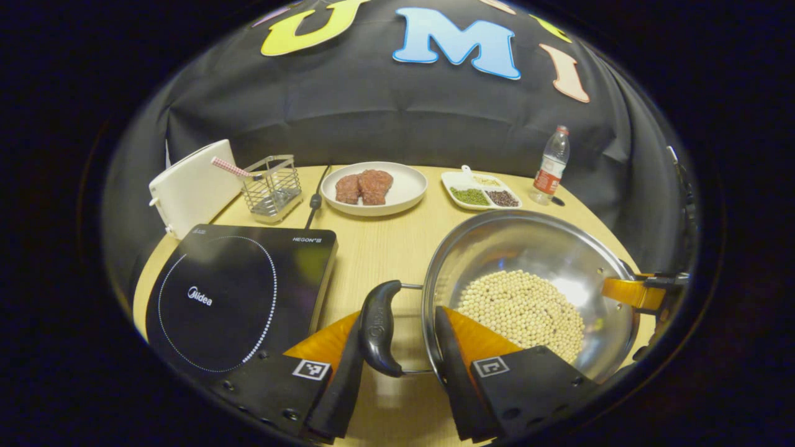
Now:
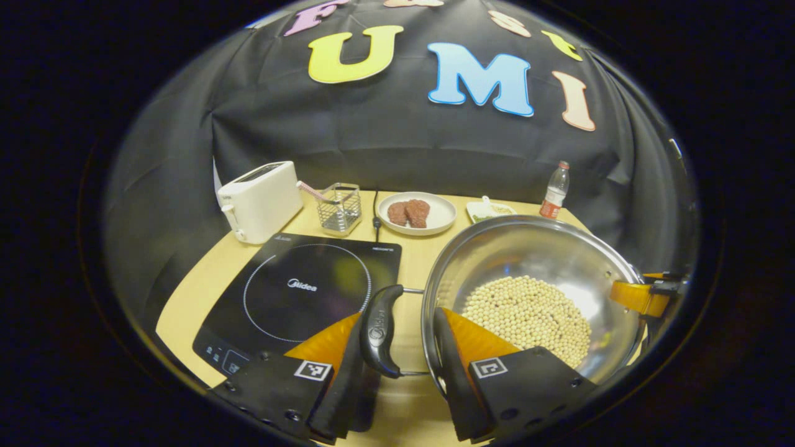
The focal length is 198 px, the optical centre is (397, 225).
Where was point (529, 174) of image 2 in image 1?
[518, 141]
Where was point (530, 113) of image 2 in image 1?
[517, 76]
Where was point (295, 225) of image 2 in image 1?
[229, 214]
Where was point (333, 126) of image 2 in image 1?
[280, 95]
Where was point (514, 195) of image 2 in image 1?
[501, 165]
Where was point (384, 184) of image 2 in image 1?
[339, 156]
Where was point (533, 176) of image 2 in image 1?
[523, 143]
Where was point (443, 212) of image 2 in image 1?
[409, 183]
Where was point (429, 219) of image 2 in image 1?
[390, 194]
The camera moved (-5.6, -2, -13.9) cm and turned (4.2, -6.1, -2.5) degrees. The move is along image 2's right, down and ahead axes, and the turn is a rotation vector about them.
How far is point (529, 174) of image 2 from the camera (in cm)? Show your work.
Same point in image 1: (518, 141)
Lens distortion: too large to triangulate
Depth ≈ 58.8 cm
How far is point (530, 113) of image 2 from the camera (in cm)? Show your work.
Same point in image 1: (517, 76)
Lens distortion: too large to triangulate
Depth ≈ 46.0 cm
